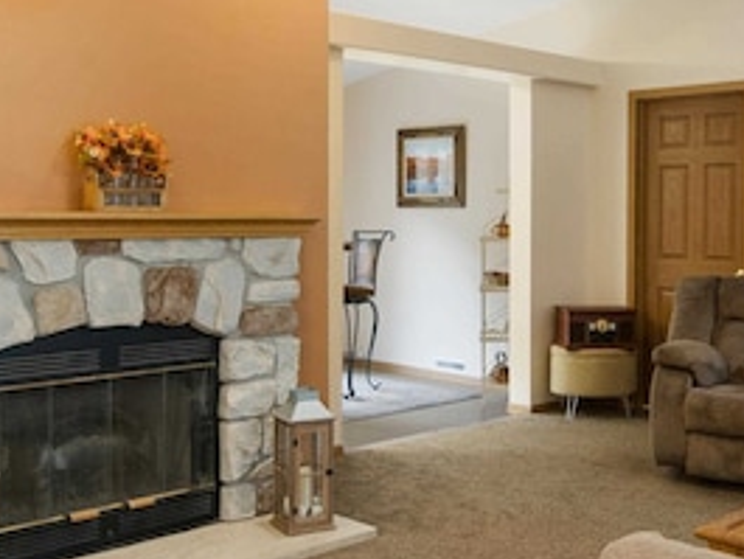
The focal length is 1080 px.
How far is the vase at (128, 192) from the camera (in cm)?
383.4
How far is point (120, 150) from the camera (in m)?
3.840
